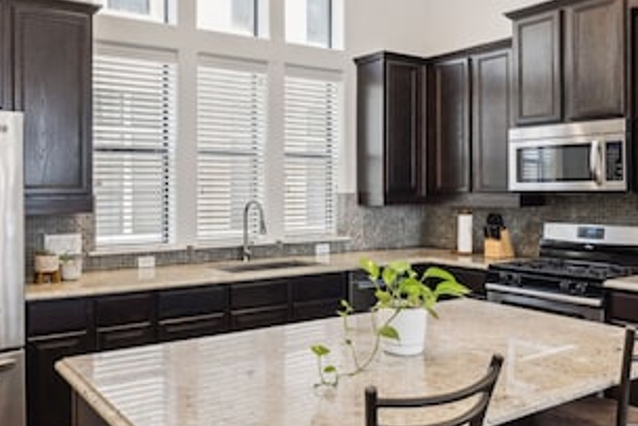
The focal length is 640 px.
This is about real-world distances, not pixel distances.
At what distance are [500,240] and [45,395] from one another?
3.49m

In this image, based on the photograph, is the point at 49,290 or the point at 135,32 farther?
the point at 135,32

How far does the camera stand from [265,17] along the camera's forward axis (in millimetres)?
4942

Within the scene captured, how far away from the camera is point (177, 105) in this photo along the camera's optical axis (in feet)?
14.7

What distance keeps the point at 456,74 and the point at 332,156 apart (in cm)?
119

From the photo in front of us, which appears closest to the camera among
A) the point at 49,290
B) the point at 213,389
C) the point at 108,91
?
the point at 213,389

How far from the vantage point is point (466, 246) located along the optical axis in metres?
5.46

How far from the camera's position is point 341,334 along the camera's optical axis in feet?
8.31

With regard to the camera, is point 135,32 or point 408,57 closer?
point 135,32

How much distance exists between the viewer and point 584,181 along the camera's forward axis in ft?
14.2

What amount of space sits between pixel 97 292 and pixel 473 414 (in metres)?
2.45

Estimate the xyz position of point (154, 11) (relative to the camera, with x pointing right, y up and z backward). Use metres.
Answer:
(-1.19, 1.45, -4.46)

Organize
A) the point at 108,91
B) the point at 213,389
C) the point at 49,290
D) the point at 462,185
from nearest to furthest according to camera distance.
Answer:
the point at 213,389, the point at 49,290, the point at 108,91, the point at 462,185

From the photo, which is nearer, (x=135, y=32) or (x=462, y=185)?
(x=135, y=32)

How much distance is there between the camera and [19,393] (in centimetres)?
299

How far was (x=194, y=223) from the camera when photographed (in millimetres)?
4589

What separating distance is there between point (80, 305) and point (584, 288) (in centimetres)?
296

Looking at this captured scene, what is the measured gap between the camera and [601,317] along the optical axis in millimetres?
3963

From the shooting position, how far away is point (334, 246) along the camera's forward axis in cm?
536

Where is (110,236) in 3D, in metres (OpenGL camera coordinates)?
(-1.43, -0.16, -4.23)

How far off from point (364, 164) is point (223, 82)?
142 cm

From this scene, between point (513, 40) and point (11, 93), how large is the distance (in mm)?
3448

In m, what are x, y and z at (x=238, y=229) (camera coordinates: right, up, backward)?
(-0.63, -0.13, -4.86)
